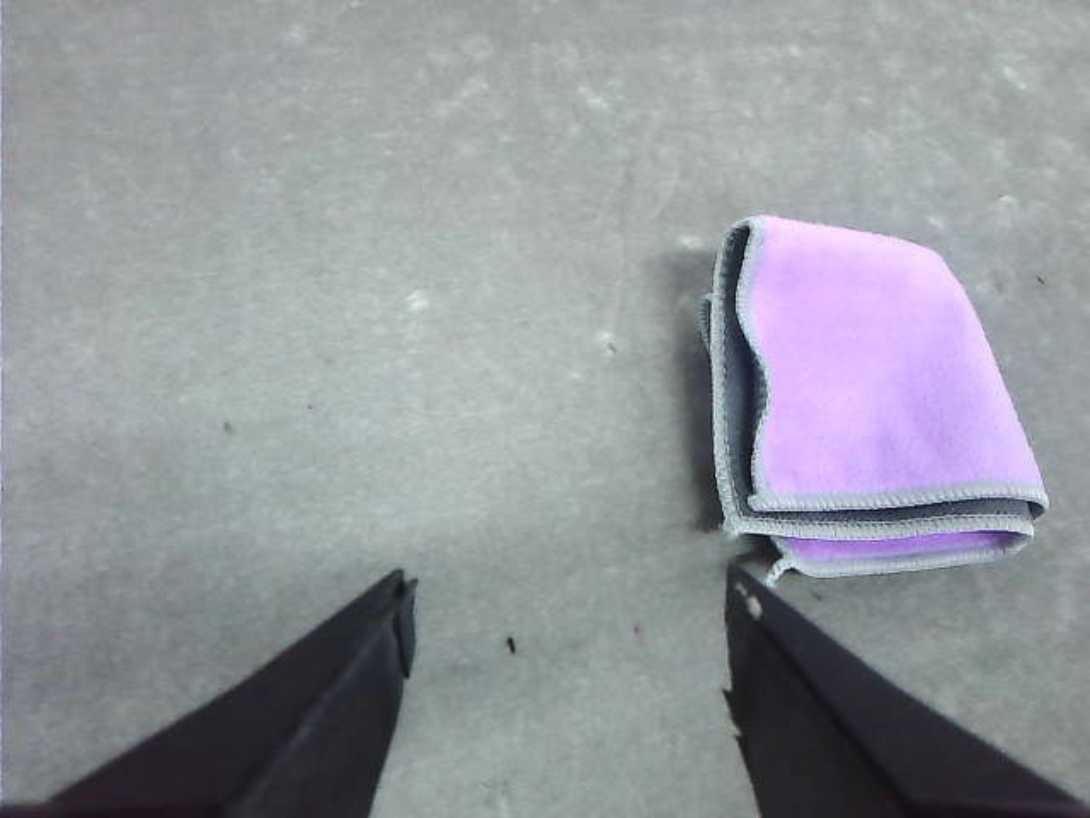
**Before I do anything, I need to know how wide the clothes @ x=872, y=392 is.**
0.114 metres.

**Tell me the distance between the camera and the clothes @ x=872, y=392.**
0.307 metres.

